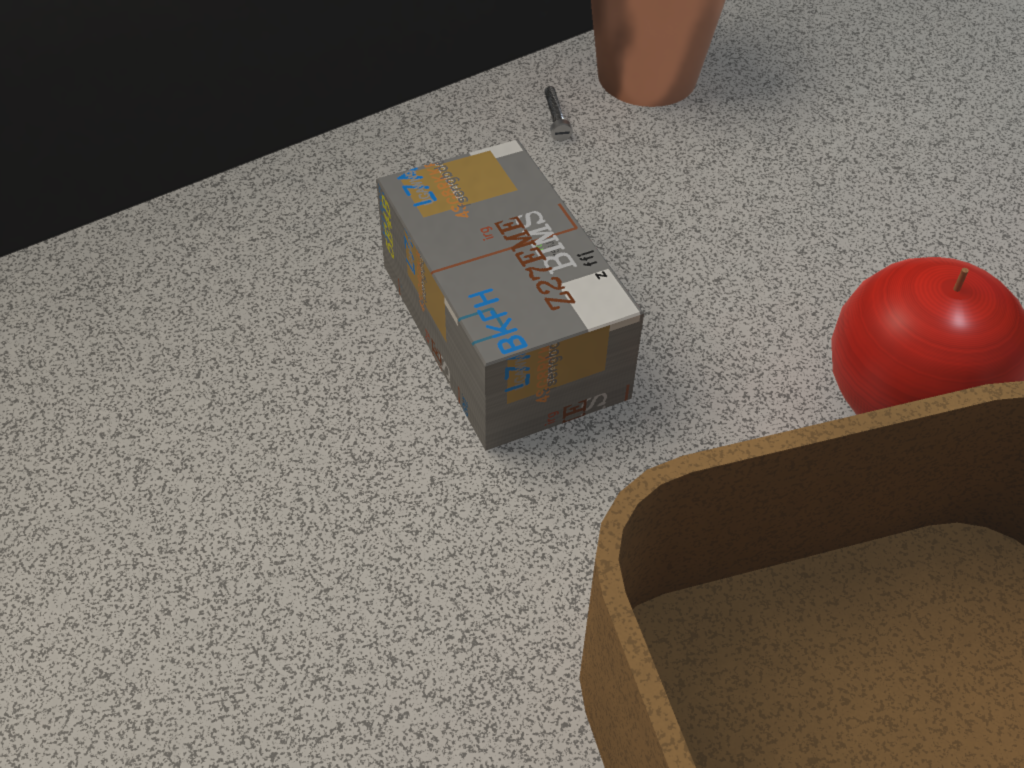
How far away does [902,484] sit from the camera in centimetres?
41.9

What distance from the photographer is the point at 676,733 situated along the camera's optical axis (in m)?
0.315

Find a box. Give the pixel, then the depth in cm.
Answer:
(508, 292), 45.7 cm

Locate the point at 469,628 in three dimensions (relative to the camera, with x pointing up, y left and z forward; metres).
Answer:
(-0.089, 0.015, 0.423)

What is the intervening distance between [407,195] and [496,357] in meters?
0.099

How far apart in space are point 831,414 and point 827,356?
3.3cm

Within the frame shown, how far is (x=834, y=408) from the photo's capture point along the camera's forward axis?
1.614 feet

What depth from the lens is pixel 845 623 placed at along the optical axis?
0.423 meters

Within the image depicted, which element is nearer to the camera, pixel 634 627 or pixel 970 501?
pixel 634 627

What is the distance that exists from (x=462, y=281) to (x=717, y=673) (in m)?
0.177

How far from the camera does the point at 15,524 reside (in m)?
0.449

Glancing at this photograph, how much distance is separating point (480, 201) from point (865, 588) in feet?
0.719

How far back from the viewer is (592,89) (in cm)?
63.3

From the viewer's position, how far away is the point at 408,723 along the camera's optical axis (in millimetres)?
400

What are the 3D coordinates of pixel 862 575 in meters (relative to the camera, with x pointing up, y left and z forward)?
(-0.072, -0.132, 0.436)

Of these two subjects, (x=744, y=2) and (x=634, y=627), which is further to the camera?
(x=744, y=2)

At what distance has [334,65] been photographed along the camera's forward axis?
744 mm

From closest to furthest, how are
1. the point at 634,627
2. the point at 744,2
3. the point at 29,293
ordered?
the point at 634,627 < the point at 29,293 < the point at 744,2
